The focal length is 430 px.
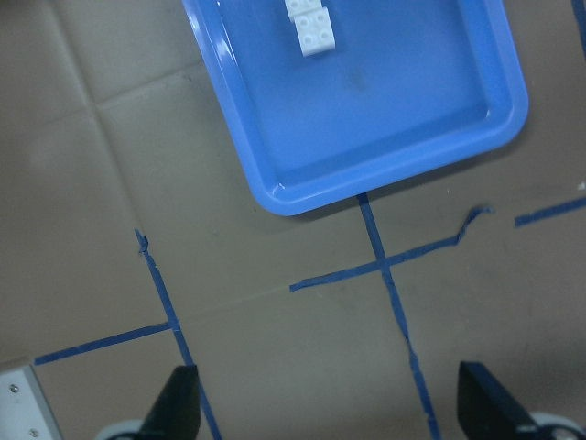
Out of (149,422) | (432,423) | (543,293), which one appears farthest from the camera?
(432,423)

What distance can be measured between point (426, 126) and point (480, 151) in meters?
0.06

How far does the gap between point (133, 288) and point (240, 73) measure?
0.26 metres

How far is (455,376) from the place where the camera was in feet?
1.48

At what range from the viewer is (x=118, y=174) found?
1.490ft

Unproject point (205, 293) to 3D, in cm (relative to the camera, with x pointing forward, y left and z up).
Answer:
(46.5, 9.8, -8.0)

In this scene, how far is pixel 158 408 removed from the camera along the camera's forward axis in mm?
117

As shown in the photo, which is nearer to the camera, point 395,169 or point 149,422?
point 149,422

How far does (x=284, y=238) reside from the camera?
0.45 metres

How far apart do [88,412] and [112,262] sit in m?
0.19

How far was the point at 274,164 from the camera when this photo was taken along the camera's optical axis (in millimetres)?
434

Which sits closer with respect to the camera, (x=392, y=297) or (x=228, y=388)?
(x=392, y=297)

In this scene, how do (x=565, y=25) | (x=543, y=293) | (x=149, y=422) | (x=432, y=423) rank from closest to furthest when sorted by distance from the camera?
(x=149, y=422)
(x=565, y=25)
(x=543, y=293)
(x=432, y=423)

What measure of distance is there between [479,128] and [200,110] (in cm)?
27.3

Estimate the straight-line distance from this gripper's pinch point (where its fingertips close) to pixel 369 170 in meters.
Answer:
0.28

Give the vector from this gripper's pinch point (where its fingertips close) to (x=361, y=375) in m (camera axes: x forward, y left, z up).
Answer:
(0.302, -0.060, -0.111)

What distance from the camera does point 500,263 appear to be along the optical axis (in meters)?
0.43

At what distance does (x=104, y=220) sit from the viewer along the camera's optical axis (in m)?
0.46

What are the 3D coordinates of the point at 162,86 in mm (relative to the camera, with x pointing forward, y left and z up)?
(435, 135, 136)

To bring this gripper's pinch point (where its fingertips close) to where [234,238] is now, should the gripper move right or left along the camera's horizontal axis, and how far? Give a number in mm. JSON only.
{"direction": "left", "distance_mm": 75}

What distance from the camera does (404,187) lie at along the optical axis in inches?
16.77

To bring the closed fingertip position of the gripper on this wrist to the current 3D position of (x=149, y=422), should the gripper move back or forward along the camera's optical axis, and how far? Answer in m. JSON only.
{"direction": "back", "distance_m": 0.049}

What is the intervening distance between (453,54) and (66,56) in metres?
0.39

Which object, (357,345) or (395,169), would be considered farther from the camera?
(357,345)

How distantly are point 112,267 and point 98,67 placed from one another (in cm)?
21.2

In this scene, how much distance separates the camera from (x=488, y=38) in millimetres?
376

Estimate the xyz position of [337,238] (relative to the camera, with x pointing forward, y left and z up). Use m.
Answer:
(0.441, -0.044, -0.019)
